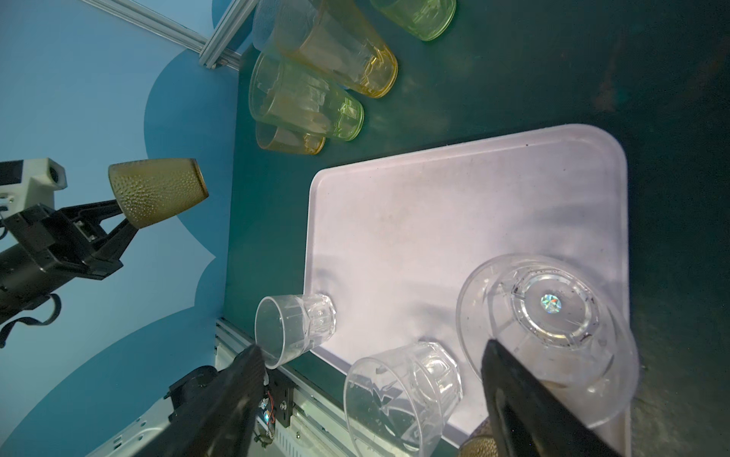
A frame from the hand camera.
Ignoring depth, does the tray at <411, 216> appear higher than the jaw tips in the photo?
Yes
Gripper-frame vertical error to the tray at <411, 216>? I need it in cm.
5.5 cm down
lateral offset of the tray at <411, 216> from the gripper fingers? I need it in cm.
5.7 cm to the right
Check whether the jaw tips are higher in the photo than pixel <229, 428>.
Yes
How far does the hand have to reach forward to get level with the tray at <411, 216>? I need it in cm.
About 20.7 cm
